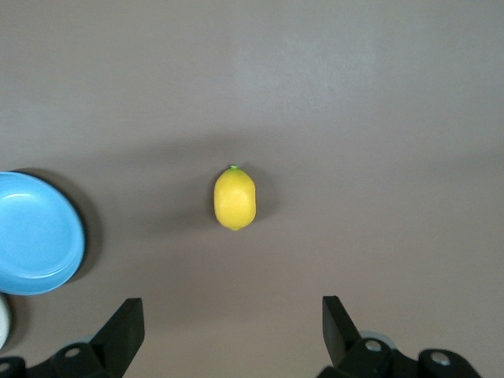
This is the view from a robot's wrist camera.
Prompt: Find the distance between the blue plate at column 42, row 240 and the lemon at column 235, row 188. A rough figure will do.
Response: Just about 32 centimeters.

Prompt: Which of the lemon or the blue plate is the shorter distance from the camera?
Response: The lemon sits closer.

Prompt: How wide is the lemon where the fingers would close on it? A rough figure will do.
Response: The lemon: about 6 centimeters.

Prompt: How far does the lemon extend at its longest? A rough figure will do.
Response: It comes to about 9 centimeters.

